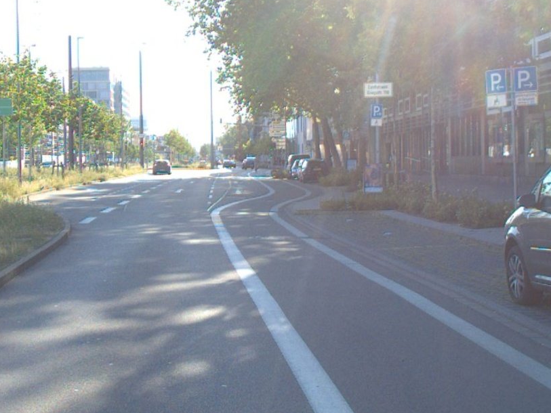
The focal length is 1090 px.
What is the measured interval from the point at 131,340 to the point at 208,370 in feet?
5.07

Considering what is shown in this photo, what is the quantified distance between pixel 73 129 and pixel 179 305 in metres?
61.6

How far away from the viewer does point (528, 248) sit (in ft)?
38.4

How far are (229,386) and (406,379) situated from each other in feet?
4.26

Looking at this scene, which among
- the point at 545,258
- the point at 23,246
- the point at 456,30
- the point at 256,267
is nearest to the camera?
the point at 545,258

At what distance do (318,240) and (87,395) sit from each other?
15550 millimetres

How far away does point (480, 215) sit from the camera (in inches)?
913

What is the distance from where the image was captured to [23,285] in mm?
13490

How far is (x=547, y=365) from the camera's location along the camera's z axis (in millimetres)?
8581

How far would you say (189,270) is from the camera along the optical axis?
15674 millimetres

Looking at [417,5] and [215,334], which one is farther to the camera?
[417,5]

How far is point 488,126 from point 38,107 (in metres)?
21.8

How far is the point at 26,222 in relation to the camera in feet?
82.2

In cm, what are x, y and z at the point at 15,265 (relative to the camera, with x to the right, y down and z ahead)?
(-358, 78, 1489)

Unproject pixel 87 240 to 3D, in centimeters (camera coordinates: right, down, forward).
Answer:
(-374, 63, 2152)

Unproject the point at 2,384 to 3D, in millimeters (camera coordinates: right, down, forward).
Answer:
(-1887, 1178, 7485)

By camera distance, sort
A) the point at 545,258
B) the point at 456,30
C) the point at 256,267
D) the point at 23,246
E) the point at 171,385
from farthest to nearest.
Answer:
the point at 456,30 → the point at 23,246 → the point at 256,267 → the point at 545,258 → the point at 171,385

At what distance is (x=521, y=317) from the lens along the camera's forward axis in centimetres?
1103

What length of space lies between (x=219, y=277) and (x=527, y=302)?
4.37m

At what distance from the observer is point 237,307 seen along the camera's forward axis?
1183 cm

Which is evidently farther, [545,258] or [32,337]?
[545,258]

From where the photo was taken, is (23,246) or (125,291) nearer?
(125,291)

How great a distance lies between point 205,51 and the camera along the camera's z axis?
171 ft
